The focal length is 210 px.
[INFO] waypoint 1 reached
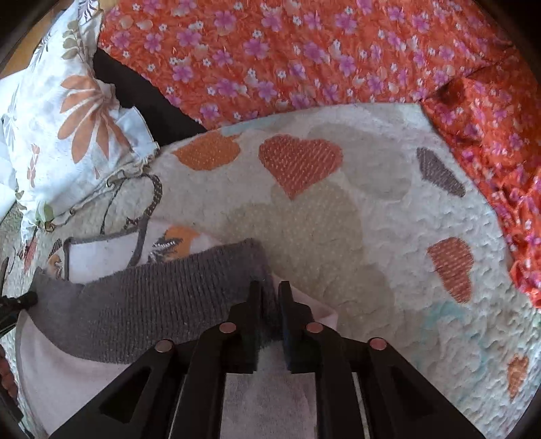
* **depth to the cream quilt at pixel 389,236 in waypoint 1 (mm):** 146
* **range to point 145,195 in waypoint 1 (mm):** 208
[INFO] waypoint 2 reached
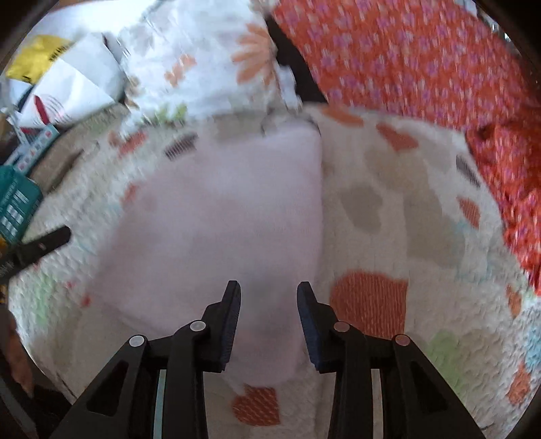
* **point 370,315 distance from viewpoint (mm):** 165
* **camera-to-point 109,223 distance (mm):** 255
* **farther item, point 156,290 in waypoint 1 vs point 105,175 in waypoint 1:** point 105,175 in waypoint 1
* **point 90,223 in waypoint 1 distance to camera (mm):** 208
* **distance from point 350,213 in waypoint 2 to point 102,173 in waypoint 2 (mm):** 473
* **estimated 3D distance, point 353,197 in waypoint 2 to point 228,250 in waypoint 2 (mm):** 162
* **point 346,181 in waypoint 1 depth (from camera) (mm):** 177
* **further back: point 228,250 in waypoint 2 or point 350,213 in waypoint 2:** point 350,213 in waypoint 2
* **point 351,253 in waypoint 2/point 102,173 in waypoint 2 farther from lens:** point 102,173 in waypoint 2
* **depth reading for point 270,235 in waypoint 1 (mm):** 160
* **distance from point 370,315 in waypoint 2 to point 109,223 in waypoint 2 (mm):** 365
